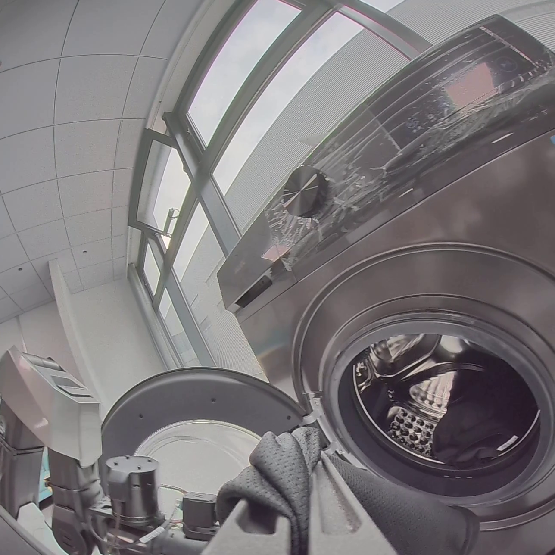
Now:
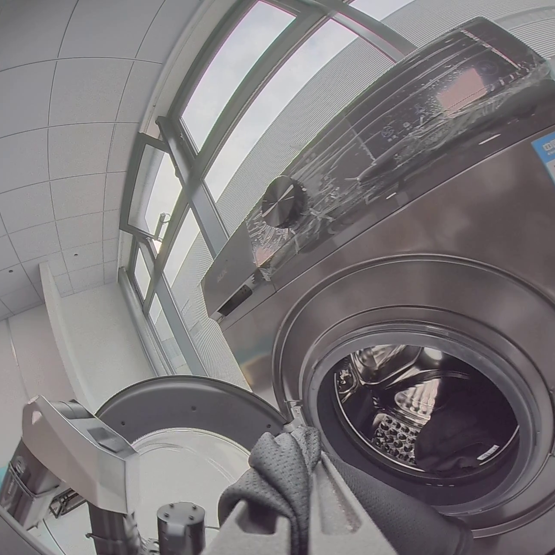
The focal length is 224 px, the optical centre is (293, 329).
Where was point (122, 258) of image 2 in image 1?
[131, 254]
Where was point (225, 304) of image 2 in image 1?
[243, 295]
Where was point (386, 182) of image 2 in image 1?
[412, 171]
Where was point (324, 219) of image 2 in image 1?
[349, 209]
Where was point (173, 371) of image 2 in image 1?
[185, 365]
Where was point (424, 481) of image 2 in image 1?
[441, 473]
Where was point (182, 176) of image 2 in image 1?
[191, 171]
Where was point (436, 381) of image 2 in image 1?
[451, 374]
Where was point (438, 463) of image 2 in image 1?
[457, 454]
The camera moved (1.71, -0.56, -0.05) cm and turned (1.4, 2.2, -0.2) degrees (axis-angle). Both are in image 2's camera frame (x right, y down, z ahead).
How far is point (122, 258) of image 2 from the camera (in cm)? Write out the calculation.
In image 1: (131, 254)
Lens distortion: too large to triangulate
Depth ≈ 307.2 cm
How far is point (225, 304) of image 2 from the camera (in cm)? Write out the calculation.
In image 1: (243, 295)
Lens distortion: small
Corrected for the turn = (243, 295) rotated by (-1.4, -2.2, 0.2) degrees = (234, 300)
Parallax in x = 234 − 225 = 9 px, too small to triangulate
Depth ≈ 38.6 cm
